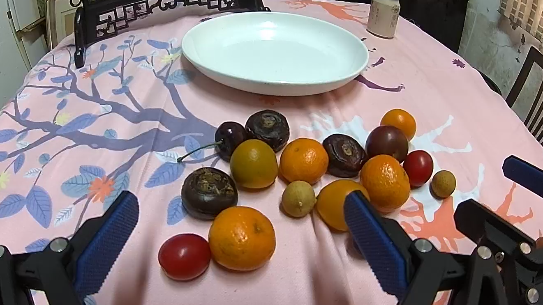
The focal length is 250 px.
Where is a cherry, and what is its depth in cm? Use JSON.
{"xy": [230, 134], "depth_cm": 20.6}
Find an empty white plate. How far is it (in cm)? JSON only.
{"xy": [275, 56], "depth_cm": 35.2}
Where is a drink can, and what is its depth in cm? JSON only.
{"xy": [384, 14], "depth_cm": 41.5}
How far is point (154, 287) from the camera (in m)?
0.128
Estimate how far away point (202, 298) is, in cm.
12.5
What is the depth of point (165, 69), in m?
0.329
